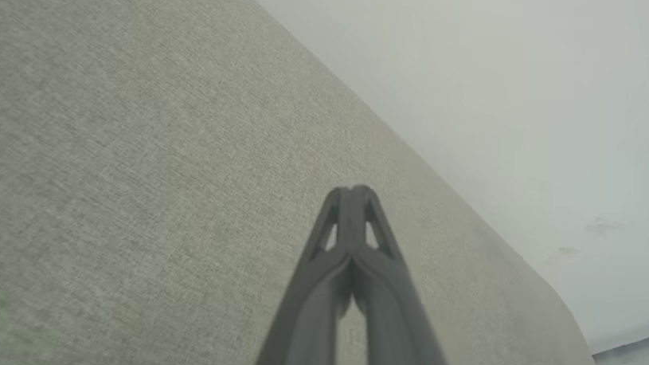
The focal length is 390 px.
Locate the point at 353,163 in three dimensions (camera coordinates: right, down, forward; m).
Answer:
(0.026, -0.017, 0.345)

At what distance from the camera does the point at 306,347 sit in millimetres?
63

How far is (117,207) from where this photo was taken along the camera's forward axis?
185 millimetres

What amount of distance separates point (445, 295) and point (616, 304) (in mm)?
928

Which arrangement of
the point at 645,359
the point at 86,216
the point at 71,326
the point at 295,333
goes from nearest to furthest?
the point at 295,333
the point at 71,326
the point at 86,216
the point at 645,359

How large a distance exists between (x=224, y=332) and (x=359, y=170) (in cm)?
19.0

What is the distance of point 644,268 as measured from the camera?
847 mm

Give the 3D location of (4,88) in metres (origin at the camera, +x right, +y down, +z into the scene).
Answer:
(-0.139, -0.041, 0.177)

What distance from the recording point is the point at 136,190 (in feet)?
0.643

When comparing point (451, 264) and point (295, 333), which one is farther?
point (451, 264)

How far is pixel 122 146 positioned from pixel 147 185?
0.078 ft

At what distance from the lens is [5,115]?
172mm

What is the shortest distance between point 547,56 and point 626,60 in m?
0.131

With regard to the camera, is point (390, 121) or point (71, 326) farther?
point (390, 121)

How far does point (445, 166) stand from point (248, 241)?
23.05 inches

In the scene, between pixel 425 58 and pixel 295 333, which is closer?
pixel 295 333

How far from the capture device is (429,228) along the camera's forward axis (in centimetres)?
38.0

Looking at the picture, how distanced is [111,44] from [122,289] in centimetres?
14.3

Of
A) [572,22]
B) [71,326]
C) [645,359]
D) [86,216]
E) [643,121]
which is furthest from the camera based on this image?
[645,359]

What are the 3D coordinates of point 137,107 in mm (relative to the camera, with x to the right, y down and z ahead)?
(-102, -41, 221)

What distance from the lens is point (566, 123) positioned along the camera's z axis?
2.118ft

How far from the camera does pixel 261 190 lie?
0.823 ft

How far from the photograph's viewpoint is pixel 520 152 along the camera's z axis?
0.696 m
